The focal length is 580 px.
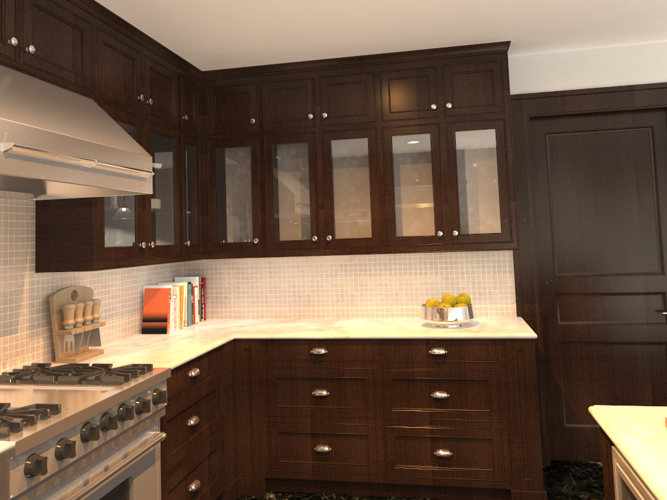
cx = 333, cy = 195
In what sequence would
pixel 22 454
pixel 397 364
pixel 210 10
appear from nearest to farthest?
pixel 22 454 → pixel 210 10 → pixel 397 364

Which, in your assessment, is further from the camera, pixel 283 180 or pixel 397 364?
pixel 283 180

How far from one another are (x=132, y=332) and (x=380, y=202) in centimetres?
168

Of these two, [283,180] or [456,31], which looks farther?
[283,180]

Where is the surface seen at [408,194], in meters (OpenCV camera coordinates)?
(0.46, -0.01, 3.54)

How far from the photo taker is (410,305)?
3784mm

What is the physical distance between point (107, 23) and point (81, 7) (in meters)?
0.20

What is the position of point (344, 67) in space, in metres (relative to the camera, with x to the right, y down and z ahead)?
(0.07, -0.82, 3.67)

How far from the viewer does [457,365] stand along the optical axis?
312 cm

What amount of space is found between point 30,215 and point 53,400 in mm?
966

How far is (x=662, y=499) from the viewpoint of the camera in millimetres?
1161

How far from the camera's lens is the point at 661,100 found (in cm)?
356

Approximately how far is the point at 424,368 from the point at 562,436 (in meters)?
1.20

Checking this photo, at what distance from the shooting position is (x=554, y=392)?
3.65 metres

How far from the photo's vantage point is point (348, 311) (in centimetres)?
386

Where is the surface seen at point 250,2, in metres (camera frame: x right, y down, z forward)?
(-0.40, -0.93, 2.76)

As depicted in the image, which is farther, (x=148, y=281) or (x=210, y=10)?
(x=148, y=281)

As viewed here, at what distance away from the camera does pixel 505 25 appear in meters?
3.19

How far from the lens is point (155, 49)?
10.7 ft

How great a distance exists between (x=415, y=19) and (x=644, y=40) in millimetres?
1545

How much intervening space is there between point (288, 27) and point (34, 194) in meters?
1.51

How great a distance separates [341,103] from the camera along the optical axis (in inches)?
144

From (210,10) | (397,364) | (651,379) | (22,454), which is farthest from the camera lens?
(651,379)
